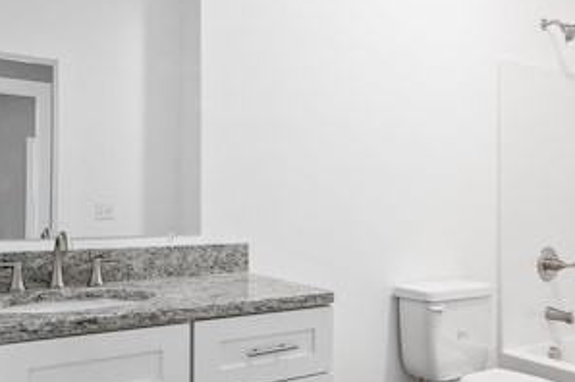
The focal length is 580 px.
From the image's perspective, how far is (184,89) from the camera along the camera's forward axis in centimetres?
193

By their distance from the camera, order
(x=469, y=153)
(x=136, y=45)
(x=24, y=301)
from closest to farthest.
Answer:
(x=24, y=301) < (x=136, y=45) < (x=469, y=153)

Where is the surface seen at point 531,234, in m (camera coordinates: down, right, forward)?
(0.22, 1.20, 2.79)

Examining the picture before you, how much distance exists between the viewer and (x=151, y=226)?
184 cm

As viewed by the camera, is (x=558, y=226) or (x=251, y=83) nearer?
(x=251, y=83)

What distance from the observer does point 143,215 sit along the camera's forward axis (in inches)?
72.2

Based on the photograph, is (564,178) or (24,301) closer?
(24,301)

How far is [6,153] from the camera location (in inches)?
66.0

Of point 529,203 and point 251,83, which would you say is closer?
point 251,83

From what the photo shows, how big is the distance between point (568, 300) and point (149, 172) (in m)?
2.26

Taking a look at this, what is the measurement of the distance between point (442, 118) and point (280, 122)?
835 mm

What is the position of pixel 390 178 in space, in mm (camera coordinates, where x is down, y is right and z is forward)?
(-46, 427, 2381)

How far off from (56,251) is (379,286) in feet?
4.09

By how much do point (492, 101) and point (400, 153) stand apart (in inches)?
25.1

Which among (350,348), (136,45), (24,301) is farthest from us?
(350,348)

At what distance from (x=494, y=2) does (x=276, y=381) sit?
2.14 m

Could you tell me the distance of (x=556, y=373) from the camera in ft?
7.88

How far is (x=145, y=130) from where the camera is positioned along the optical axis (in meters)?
1.87

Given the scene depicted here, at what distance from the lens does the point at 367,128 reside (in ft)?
7.63

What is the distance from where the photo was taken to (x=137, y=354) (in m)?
1.25

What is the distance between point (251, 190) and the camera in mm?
2032

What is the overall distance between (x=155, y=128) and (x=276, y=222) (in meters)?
0.53

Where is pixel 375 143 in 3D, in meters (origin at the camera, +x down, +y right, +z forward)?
(-0.19, 0.36, 2.35)
